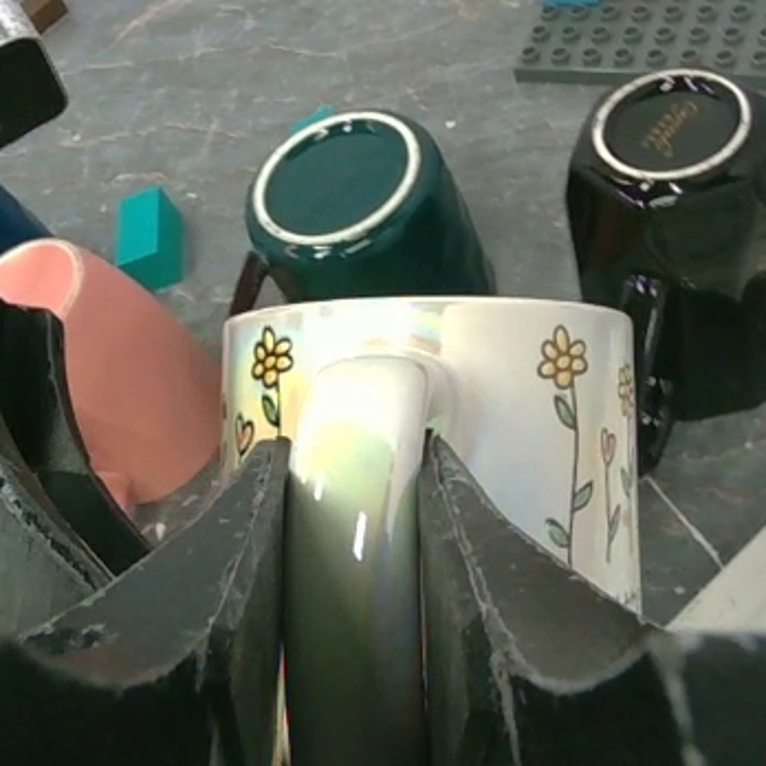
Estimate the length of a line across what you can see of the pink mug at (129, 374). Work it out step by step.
Actual size ≈ 11.8 cm
Endpoints: (47, 239), (192, 476)
Size in pixels = √((192 − 47)² + (476 − 239)²) = 278 px
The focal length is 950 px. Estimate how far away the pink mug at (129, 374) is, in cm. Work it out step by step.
Depth = focal length × actual size ÷ size in pixels = 950 × 11.8 ÷ 278 = 40.3 cm
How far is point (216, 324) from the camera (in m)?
0.467
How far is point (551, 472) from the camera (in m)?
0.168
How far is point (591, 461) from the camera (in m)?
0.174
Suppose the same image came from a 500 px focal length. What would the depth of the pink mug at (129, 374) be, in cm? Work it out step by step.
Depth = focal length × actual size ÷ size in pixels = 500 × 11.8 ÷ 278 = 21.2 cm
